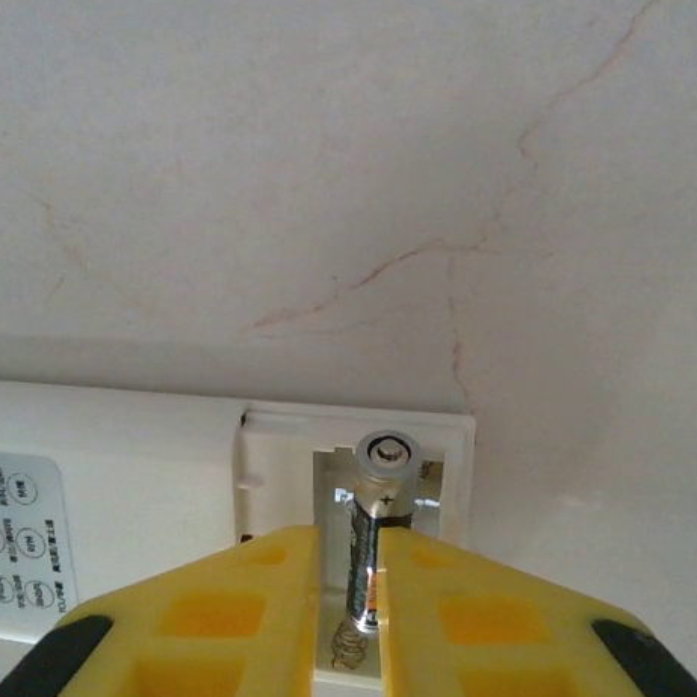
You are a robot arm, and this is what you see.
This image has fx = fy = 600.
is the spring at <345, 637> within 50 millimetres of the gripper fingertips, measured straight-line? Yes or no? Yes
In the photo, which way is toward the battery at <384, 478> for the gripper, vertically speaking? Up
